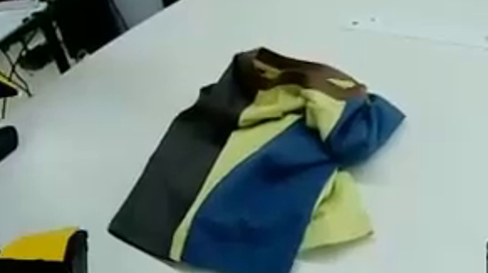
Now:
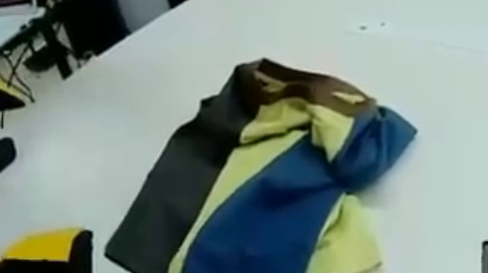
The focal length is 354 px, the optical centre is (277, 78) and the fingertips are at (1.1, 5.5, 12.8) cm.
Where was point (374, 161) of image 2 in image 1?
[365, 141]
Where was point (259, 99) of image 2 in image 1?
[257, 84]
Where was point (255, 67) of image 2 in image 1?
[253, 56]
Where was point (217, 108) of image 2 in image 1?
[216, 93]
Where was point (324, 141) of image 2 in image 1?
[318, 122]
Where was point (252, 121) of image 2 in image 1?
[250, 105]
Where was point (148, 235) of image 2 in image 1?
[150, 211]
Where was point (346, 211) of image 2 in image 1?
[339, 186]
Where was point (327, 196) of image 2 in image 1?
[321, 172]
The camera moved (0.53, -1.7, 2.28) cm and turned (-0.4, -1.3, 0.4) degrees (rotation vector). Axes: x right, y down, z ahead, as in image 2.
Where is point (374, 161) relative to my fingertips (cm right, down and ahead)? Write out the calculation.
Same point in image 1: (365, 141)
Lens distortion: too large to triangulate
Depth ≈ 29.2 cm
Right of the camera ≈ 8.4 cm
Down from the camera ≈ 7.2 cm
Offset = (right, down, depth) - fingertips = (8.4, 7.2, 29.2) - (1.1, 5.5, 12.8) = (7.3, 1.7, 16.4) cm
Between the fingers? no
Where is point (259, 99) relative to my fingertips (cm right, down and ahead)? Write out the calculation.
Same point in image 1: (257, 84)
Lens distortion: small
Without the rotation = (257, 84) rotated by (0.4, 1.3, -0.4) degrees = (265, 82)
Parallax in y = 82 - 99 = -17 px
Pixels from centre = 82 - 78 = 4 px
Depth = (focal length · move down - pixels from centre · move ahead) / parallax = (354 · (-1.7) - 4 · 2.28) / (-17) = (-601.8 - 9.12) / (-17) = -610.92 / (-17) = 35.9 cm
Right of the camera = (x - centre x) · depth / focal length = (259 - 277) · 35.9 / 354 = -1.8 cm
Down from the camera = (y - centre y) · depth / focal length = (99 - 78) · 35.9 / 354 = 2.1 cm
Offset = (right, down, depth) - fingertips = (-1.8, 2.1, 35.9) - (1.1, 5.5, 12.8) = (-2.9, -3.4, 23.1) cm
Between the fingers? no
